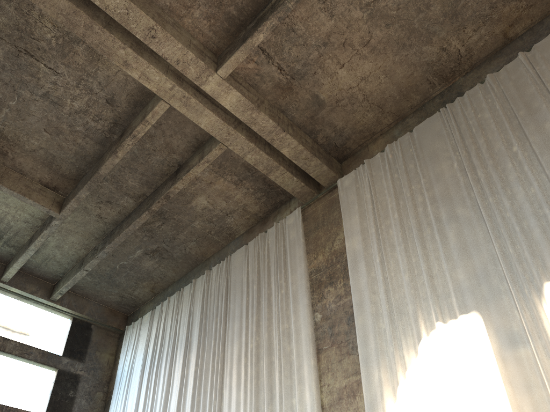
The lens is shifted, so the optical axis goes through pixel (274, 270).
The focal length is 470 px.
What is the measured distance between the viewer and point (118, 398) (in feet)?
44.1

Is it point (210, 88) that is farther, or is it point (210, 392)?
point (210, 392)

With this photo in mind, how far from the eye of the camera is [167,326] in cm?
1316

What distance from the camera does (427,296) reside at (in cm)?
737

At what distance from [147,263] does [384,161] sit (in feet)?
24.6

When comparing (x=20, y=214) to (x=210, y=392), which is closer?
(x=210, y=392)

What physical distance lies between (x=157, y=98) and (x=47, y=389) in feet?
116

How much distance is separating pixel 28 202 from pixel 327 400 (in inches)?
321

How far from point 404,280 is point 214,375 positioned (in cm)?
500

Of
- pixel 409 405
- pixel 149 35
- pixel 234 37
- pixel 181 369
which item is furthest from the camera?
pixel 181 369

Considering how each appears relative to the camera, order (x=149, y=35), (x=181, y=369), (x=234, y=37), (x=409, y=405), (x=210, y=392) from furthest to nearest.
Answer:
(x=181, y=369) → (x=210, y=392) → (x=234, y=37) → (x=149, y=35) → (x=409, y=405)

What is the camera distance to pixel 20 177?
1093 cm

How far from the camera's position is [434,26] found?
8343mm

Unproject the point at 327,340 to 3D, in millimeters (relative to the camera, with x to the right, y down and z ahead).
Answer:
(966, 1305, 8709)

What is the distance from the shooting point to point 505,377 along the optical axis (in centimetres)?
595

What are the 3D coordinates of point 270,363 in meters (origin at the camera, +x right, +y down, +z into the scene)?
(-0.09, 1.86, 9.32)

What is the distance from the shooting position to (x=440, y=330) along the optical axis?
269 inches

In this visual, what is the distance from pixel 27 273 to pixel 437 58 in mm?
12289

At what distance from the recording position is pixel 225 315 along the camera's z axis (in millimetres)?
11300

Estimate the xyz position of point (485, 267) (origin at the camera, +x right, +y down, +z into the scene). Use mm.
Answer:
(3038, -34, 6801)

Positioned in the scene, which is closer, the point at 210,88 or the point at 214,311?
the point at 210,88

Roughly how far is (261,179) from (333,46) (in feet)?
11.4

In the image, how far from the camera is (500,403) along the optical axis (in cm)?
584
